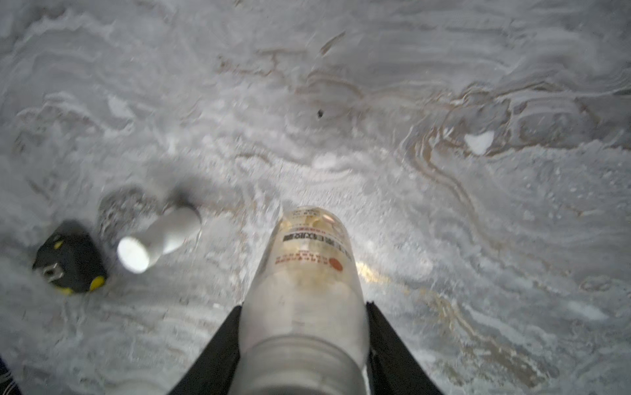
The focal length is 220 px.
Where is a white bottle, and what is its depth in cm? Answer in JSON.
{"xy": [176, 226], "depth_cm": 22.4}
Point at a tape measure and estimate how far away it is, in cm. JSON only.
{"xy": [69, 264], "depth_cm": 28.0}
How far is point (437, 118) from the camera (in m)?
0.19
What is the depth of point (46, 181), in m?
0.29
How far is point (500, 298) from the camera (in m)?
0.21
